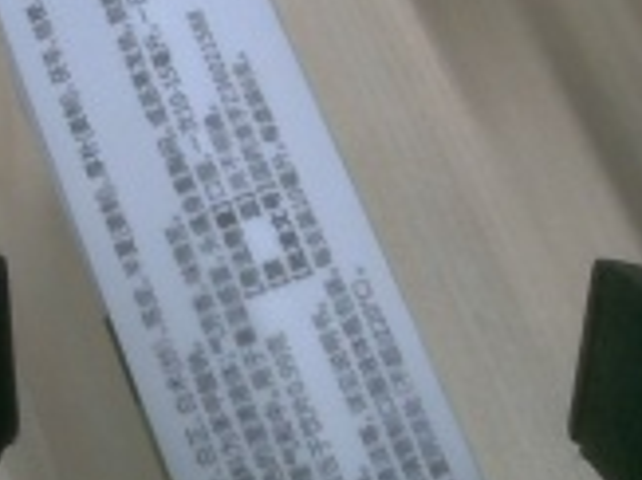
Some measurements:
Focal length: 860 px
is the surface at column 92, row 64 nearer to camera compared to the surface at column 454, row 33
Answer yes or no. yes
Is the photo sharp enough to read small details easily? No, it is soft and blurry, so most small details are hard to make out.
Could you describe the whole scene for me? A long, pale bluish-white carton covered in small dark print runs diagonally across a light brown surface that looks like wood. Dark gripper fingers show at the left and right edges, and soft shadows fall across the surface towards the upper right.
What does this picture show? A pale carton printed with lines of dark text, mostly Chinese-looking characters, lies diagonally on a light wood-like surface between two dark gripper fingers.
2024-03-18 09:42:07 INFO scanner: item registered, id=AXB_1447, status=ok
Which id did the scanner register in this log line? The registered id is AXB_1447.
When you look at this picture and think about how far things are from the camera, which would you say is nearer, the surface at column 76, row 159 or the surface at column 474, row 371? surface at column 76, row 159
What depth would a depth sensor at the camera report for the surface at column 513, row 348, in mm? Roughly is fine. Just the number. 179
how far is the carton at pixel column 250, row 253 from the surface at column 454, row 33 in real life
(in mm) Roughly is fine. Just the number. 125
